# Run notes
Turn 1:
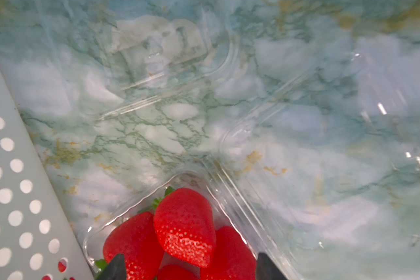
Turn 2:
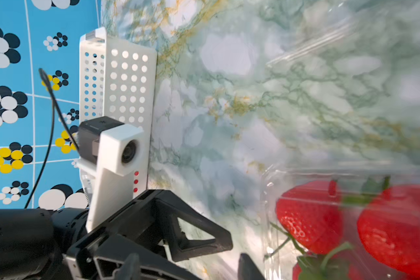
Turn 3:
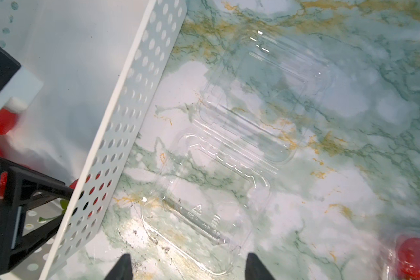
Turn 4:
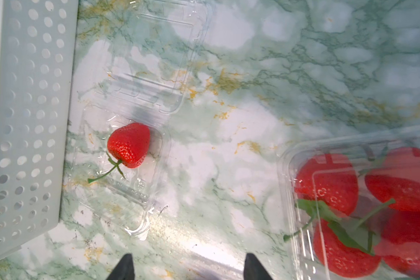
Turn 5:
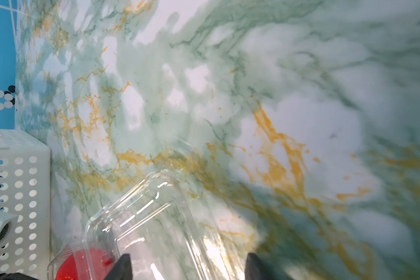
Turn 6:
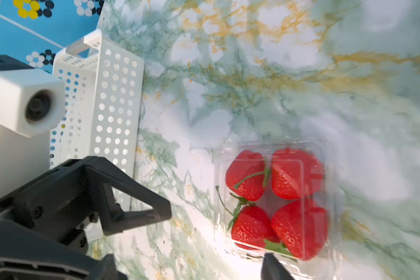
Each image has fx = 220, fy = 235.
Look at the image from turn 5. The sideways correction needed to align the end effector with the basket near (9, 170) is 217 mm left.
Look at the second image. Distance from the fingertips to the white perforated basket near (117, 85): 272 mm.
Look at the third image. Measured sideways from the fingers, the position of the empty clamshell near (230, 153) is 49 mm right.
